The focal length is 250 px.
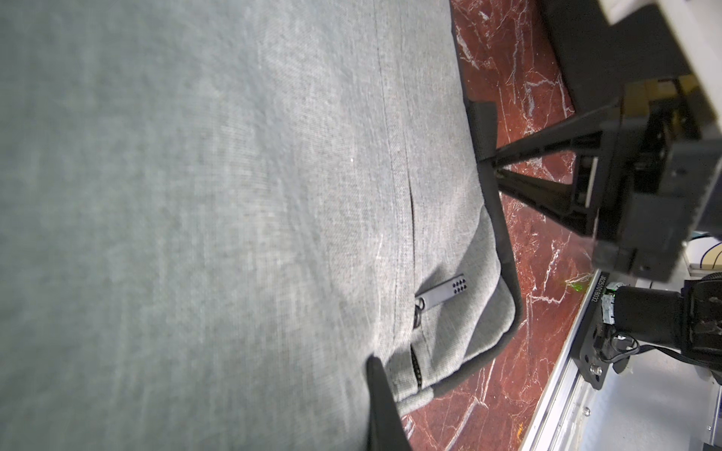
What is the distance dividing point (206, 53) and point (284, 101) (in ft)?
0.07

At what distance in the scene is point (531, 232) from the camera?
29.2 cm

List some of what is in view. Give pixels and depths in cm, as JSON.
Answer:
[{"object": "strap", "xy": [484, 129], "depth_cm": 17.6}]

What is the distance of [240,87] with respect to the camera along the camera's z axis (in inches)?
2.48

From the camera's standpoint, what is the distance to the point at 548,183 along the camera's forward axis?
180mm

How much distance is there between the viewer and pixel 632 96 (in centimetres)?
13.6

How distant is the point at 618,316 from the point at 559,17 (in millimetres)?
358

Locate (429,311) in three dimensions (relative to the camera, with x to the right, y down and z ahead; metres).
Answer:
(0.039, 0.046, 0.144)

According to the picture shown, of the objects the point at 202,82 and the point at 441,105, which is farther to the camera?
the point at 441,105

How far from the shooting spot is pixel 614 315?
326mm

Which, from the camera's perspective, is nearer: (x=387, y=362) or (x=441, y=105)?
(x=387, y=362)

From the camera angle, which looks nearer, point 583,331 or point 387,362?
point 387,362

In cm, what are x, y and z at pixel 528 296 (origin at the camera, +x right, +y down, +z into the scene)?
(19.0, 7.6, 28.5)

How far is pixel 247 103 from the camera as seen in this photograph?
6.4 cm

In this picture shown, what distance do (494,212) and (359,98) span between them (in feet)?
0.41

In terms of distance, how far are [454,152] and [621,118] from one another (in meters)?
0.08

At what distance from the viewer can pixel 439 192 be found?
142 millimetres

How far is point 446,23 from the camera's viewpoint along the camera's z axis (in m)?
0.17
